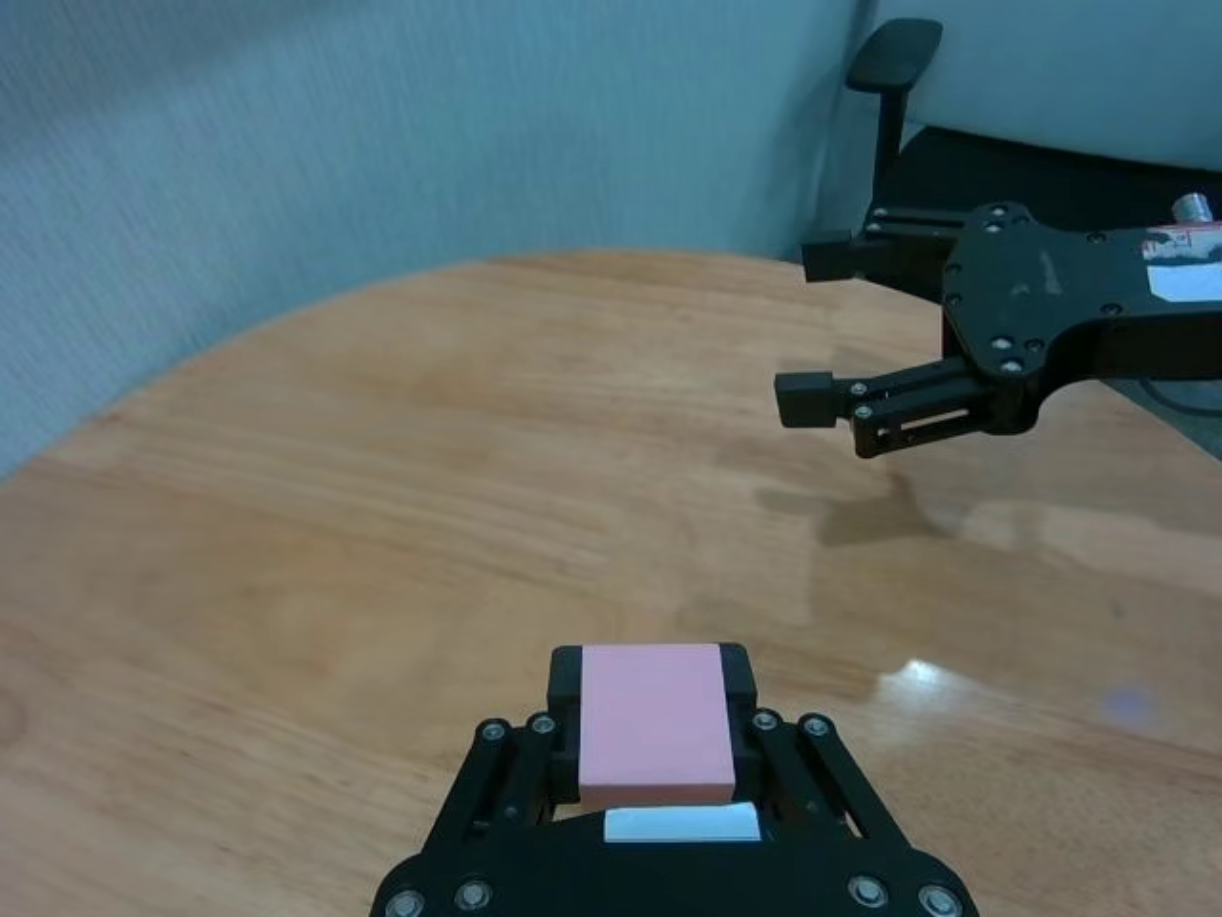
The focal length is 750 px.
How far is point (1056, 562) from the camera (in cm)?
28.2
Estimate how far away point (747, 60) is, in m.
0.856
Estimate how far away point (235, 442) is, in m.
0.353
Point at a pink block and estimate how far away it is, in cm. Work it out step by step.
Pixel: (655, 726)
Edges: (581, 728), (726, 723)
Size in pixels = √((726 - 581)² + (728 - 723)²) = 145 px
Actual size ≈ 2.8 cm
Distance = focal length · actual size / size in pixels = 750 · 2.8 / 145 = 14.5 cm
